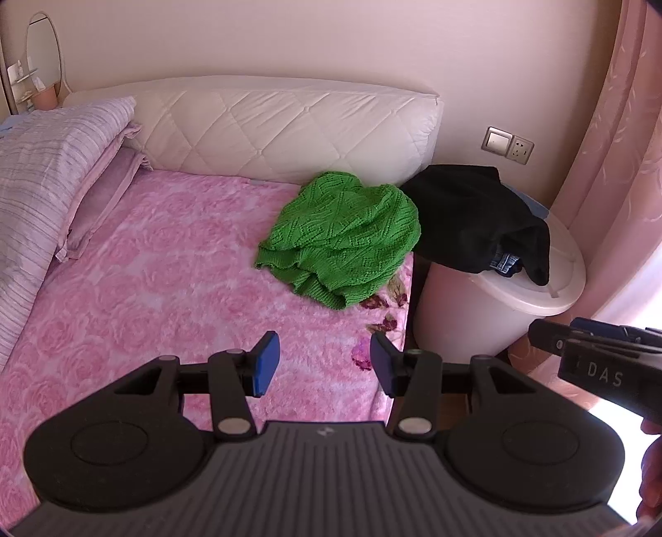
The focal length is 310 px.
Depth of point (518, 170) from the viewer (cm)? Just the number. 88.0
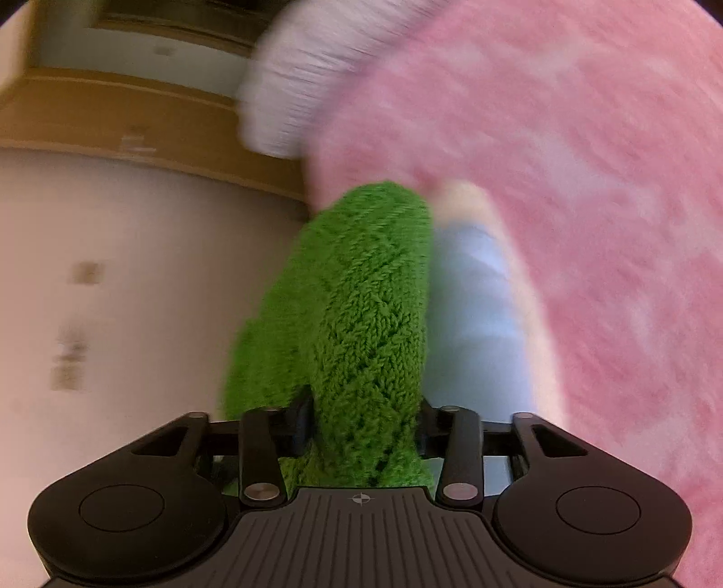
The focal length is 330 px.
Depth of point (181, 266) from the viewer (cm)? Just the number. 120.1
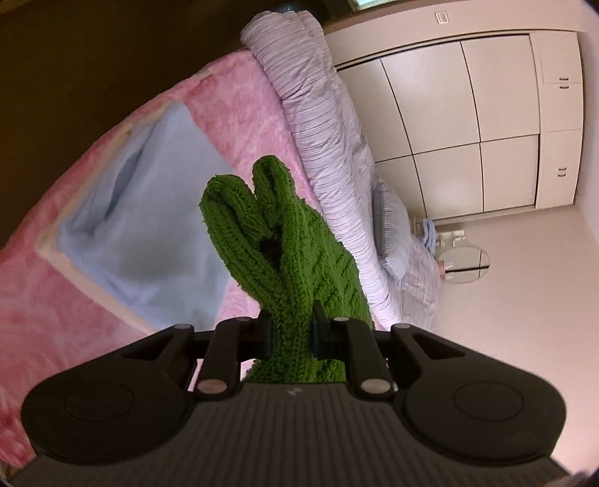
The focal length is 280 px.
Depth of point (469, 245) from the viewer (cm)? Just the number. 230.2
